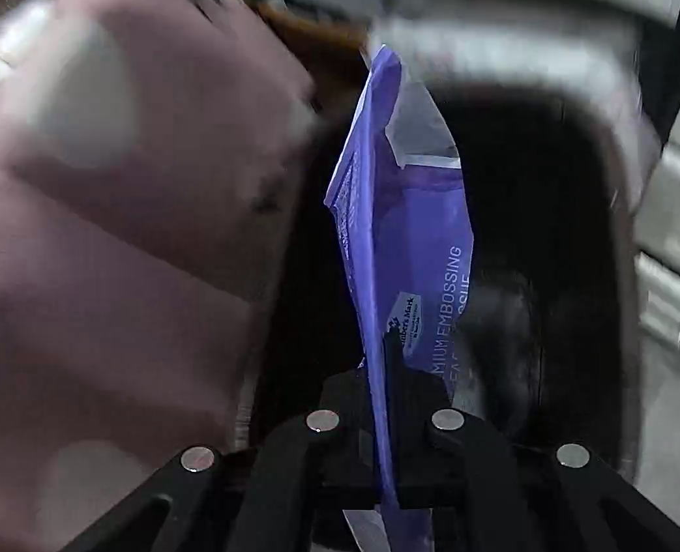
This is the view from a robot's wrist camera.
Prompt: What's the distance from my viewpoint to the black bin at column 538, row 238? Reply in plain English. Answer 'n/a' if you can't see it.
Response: Around 0.328m.

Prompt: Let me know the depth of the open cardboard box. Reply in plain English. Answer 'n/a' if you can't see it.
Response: n/a

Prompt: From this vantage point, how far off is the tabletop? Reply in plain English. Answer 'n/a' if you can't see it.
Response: n/a

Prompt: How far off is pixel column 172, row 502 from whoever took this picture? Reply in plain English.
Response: The depth is 0.059m.

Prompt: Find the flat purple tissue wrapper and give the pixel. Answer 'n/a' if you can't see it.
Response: column 407, row 238

